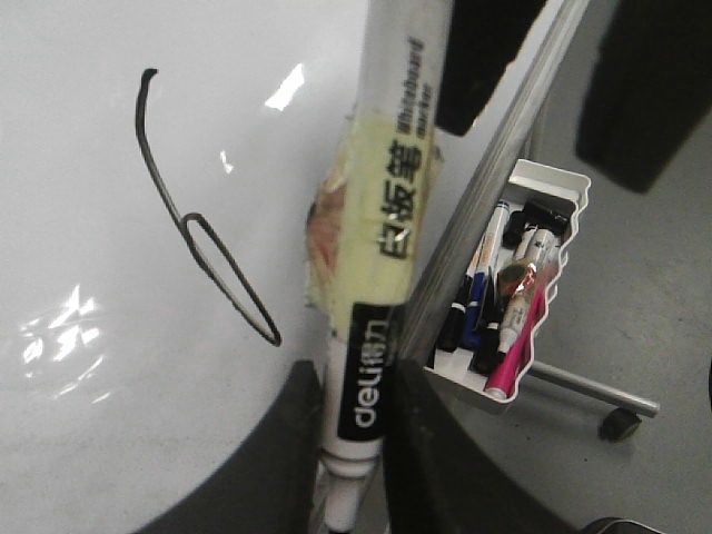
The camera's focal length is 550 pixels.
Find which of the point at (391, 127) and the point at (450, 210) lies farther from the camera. The point at (450, 210)
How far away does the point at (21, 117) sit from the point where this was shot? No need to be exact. Around 171 millimetres
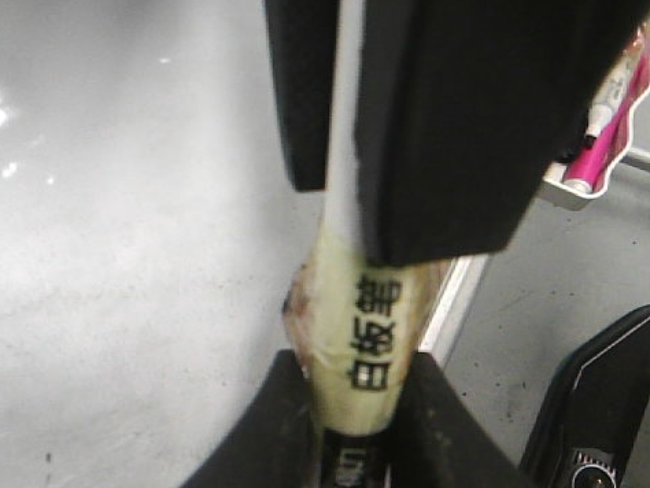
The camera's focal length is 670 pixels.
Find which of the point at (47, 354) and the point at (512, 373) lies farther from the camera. The point at (512, 373)
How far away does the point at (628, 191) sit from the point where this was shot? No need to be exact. Around 984 millimetres
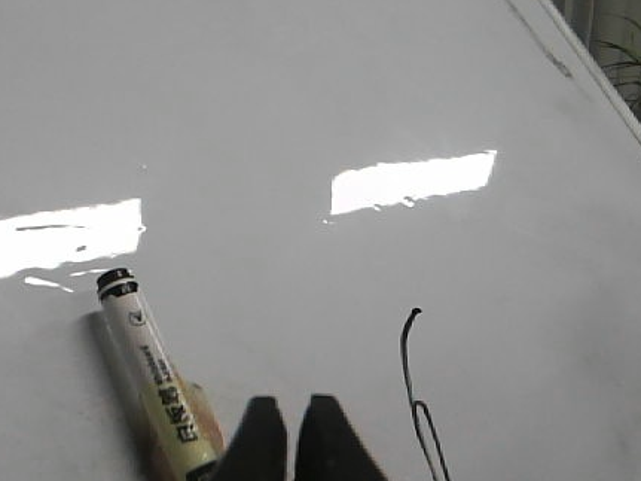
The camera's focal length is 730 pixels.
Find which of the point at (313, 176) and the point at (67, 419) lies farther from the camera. The point at (313, 176)
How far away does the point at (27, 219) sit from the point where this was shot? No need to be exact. Around 294 millimetres
